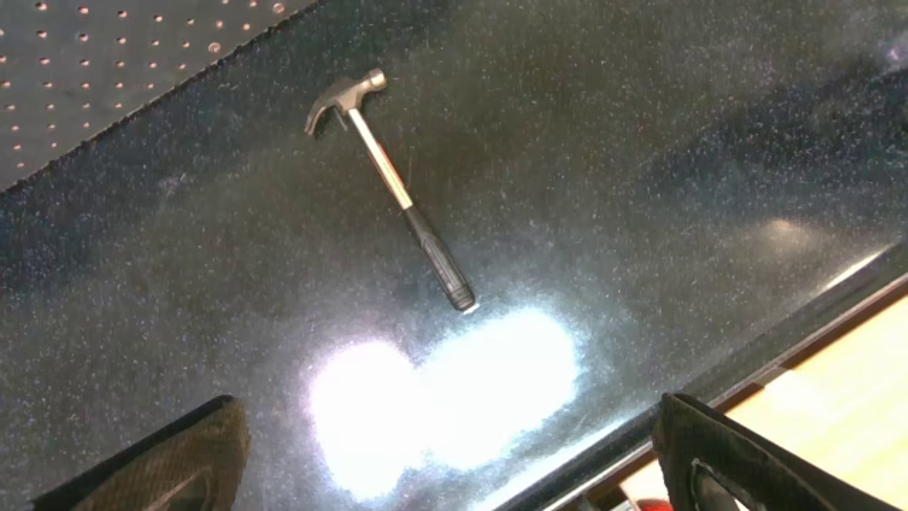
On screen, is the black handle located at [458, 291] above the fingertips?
Yes.
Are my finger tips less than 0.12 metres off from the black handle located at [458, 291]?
no
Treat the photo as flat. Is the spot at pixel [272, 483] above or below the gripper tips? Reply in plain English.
In the photo, the spot at pixel [272, 483] is below the gripper tips.
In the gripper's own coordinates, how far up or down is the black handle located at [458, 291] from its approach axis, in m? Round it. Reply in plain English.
Go 0.10 metres down.
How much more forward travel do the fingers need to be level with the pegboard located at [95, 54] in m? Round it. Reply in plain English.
0.23 metres forward.
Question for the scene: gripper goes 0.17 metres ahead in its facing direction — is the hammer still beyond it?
yes
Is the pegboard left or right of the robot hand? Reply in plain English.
Left, that's it.
